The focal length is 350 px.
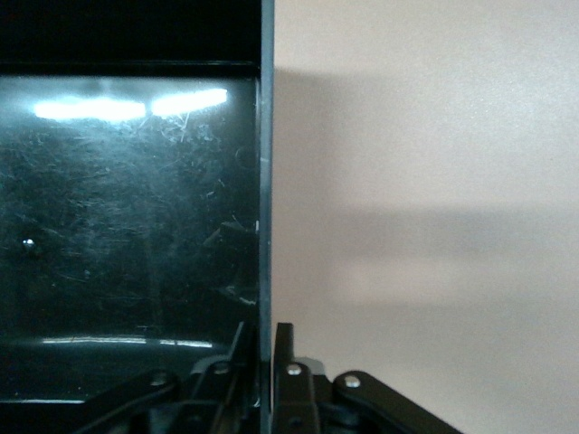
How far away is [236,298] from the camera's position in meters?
0.218

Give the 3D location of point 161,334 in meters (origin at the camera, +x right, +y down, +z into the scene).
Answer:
(-0.083, 0.074, 0.222)

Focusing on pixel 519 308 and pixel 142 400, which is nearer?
pixel 142 400

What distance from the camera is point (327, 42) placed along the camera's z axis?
0.654ft

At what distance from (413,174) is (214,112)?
0.123 meters

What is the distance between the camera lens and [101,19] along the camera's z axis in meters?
0.146

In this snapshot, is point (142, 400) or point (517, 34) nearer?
point (142, 400)

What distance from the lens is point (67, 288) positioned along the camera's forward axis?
217mm

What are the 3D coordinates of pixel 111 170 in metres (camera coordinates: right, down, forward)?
(-0.106, -0.028, 0.204)

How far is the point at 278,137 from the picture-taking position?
0.208 metres

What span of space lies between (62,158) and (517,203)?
273mm

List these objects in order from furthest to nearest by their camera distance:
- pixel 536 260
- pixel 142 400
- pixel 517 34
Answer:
pixel 536 260
pixel 517 34
pixel 142 400

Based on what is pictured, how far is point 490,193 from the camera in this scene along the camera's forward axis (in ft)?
0.696

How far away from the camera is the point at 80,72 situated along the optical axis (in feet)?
0.634

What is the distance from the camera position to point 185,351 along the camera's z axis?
0.224m

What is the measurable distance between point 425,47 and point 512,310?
0.173 metres

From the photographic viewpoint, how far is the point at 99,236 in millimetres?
211

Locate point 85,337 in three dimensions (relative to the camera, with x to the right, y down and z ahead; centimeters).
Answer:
(-13.2, 7.7, 22.2)

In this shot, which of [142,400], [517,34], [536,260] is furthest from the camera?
[536,260]

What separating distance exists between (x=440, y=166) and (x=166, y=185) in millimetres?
164

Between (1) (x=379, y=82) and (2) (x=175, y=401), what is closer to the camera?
(2) (x=175, y=401)

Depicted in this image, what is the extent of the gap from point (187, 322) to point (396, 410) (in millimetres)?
157

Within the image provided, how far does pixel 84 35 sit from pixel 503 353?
0.988 feet
